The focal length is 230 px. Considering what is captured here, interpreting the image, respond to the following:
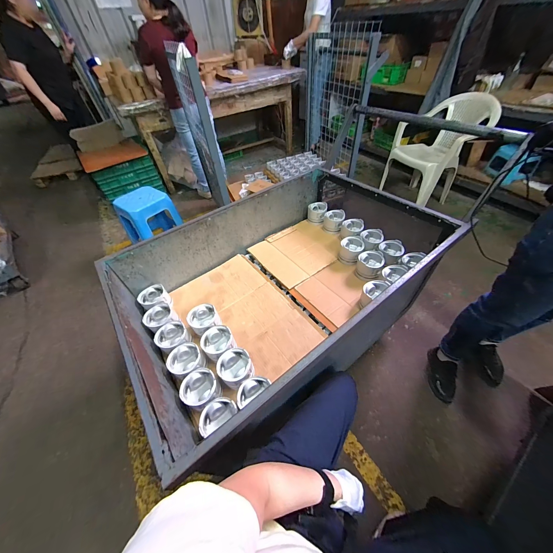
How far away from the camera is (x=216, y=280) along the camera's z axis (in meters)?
1.059

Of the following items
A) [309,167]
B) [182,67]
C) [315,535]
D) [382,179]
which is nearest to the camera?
[315,535]

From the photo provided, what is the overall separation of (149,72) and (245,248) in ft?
5.359

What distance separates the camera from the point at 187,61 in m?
1.015

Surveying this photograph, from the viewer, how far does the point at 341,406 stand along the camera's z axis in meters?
0.632

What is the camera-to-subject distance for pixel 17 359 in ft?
4.276

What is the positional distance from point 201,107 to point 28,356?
166.6cm

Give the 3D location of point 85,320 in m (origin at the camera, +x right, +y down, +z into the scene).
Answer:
(-1.203, 0.275, 1.461)

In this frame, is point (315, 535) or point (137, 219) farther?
point (137, 219)

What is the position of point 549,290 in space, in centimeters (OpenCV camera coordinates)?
(77.2, 4.1, 65.5)

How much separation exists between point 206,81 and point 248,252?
202.7cm

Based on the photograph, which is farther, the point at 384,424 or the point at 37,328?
the point at 37,328

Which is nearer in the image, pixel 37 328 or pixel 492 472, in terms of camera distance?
pixel 492 472

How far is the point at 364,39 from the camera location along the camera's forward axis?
4.331 ft

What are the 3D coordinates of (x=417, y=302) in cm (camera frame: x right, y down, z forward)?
(84.3, 15.7, 138.6)

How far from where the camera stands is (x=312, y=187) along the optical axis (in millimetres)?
1256

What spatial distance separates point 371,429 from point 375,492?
20.3 cm

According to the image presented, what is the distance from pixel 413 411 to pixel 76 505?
140.7 cm

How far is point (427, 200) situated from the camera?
1.834 m

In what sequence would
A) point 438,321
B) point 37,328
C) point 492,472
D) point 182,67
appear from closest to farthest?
point 492,472 < point 182,67 < point 438,321 < point 37,328

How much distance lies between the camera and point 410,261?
3.195 feet

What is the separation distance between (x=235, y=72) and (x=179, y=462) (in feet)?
9.365

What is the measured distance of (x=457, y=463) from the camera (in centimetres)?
91.6
